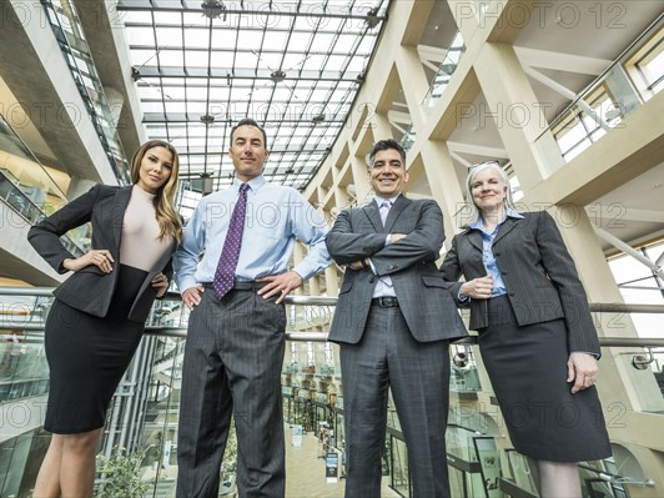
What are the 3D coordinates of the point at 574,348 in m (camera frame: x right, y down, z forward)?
(1.10, 0.45, 1.68)

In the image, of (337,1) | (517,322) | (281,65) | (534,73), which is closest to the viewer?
(517,322)

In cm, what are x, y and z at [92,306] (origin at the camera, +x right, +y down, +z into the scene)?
(-109, 26, 166)

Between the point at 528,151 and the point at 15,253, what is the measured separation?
1022 cm

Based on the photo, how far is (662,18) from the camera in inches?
188

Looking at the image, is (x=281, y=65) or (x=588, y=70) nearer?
(x=588, y=70)

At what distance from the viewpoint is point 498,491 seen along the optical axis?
8.37 ft

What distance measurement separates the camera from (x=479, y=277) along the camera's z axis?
2022 mm

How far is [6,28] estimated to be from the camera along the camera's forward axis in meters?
6.71

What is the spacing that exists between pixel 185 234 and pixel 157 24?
14.8 meters

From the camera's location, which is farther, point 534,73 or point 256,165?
point 534,73

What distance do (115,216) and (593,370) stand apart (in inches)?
92.4

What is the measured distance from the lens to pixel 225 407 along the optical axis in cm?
169

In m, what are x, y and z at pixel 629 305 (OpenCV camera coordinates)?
(2.06, 0.39, 2.57)

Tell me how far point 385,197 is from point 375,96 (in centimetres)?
1442

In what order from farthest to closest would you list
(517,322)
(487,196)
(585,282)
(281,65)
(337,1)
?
1. (281,65)
2. (337,1)
3. (585,282)
4. (487,196)
5. (517,322)

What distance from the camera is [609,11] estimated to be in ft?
28.2

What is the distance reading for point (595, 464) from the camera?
2.24m

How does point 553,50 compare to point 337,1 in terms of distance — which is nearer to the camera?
point 553,50

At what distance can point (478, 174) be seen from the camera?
2.21m

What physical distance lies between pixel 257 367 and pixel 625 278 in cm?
1678

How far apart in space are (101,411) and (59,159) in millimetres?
11878

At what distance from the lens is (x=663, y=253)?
1085 centimetres
